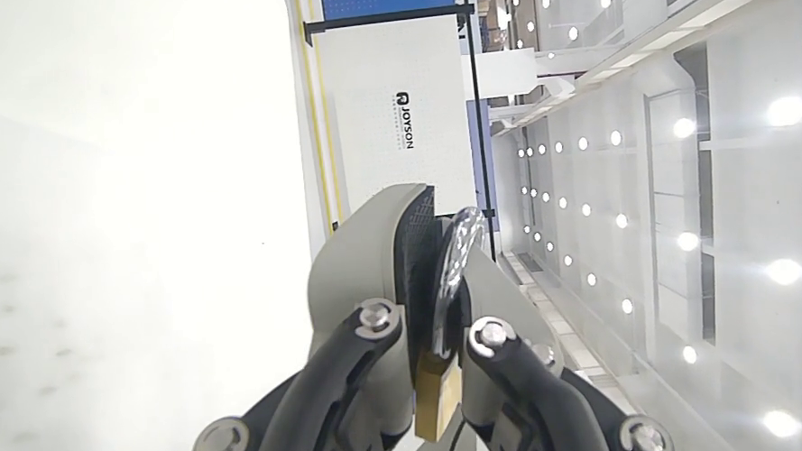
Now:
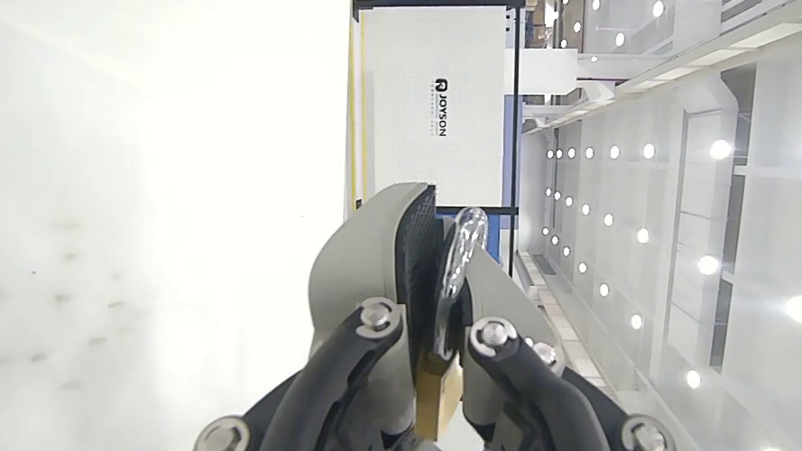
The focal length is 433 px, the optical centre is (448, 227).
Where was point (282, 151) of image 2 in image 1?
[231, 180]
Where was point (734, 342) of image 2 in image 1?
[723, 312]
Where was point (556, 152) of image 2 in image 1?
[526, 151]
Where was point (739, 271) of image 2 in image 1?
[718, 243]
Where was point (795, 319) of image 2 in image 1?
[778, 283]
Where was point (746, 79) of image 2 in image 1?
[698, 58]
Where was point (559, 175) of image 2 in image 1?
[533, 172]
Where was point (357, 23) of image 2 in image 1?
[311, 46]
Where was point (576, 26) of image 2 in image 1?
[529, 26]
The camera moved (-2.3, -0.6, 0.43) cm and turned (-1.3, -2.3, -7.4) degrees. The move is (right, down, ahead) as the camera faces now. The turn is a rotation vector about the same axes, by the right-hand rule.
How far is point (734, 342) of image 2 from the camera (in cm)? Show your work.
Match in image 1: (723, 312)
Lens distortion: too large to triangulate
Estimated depth ≈ 636.2 cm
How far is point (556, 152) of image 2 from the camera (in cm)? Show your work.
Match in image 1: (526, 151)
Lens distortion: small
Corrected for the turn = (526, 151) rotated by (1.3, 2.3, 7.4) degrees = (554, 152)
Parallax in x = 554 - 556 = -2 px, too small to triangulate
Estimated depth ≈ 1023.1 cm
